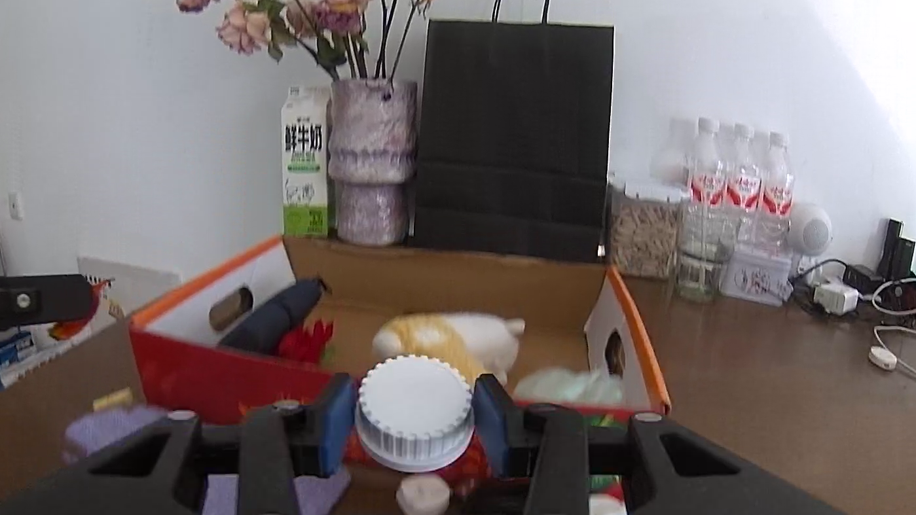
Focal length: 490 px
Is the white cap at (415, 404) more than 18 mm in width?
yep
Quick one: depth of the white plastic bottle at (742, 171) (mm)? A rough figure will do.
575 mm
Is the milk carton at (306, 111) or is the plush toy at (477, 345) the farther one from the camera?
the milk carton
